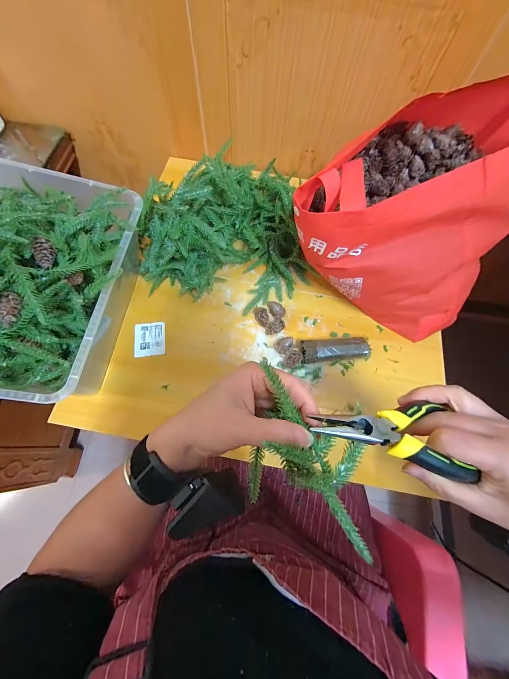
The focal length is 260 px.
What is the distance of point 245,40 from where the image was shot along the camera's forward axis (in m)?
0.418

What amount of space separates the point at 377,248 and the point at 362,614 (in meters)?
0.372

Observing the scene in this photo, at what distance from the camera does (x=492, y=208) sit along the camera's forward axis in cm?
33.4

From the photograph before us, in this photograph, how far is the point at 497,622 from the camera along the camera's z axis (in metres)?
0.736

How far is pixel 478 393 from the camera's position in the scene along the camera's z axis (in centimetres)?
64.1

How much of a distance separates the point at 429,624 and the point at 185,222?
624mm

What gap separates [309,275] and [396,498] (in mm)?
734

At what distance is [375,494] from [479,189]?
85.4 centimetres

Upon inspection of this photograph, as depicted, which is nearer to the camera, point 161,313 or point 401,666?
point 401,666

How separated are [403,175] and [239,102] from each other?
13.11 inches

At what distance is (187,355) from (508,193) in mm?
486

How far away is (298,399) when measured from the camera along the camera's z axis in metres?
0.189

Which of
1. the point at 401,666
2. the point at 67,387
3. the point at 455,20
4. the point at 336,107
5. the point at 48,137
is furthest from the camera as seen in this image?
the point at 48,137

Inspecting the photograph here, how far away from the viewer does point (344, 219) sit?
28.5cm

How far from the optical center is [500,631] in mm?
726

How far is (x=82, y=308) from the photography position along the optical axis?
329 mm

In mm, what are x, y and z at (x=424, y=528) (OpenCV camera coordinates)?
(464, 515, 712)

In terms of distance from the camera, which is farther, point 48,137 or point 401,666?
point 48,137

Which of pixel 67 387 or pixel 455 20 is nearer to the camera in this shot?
pixel 67 387

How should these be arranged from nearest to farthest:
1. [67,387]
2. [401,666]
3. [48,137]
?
[401,666]
[67,387]
[48,137]

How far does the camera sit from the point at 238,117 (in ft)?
1.694

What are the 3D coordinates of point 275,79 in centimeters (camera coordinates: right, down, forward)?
(3.7, -45.4, 45.7)

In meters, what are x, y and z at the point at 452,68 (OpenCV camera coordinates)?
(0.314, -0.428, 0.413)
